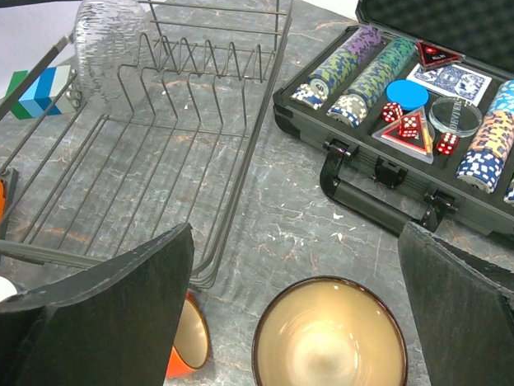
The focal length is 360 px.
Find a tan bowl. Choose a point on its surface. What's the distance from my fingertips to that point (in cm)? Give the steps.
Where the fingertips would meet: pixel (295, 229), depth ~ 15.0 cm
Tan bowl: pixel (329, 336), depth ~ 30.3 cm
Forward = object depth - fingertip depth = 30.3 - 15.0 = 15.3 cm
Right of the fingertips ~ 2.7 cm
Down from the fingertips ~ 10.9 cm
Total distance = sqrt(forward**2 + right**2 + down**2) = sqrt(15.3**2 + 2.7**2 + 10.9**2) = 19.0 cm
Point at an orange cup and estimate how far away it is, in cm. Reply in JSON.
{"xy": [189, 350], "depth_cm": 30.2}
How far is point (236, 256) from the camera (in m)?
0.379
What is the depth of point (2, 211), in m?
0.395
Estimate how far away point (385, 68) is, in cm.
43.7
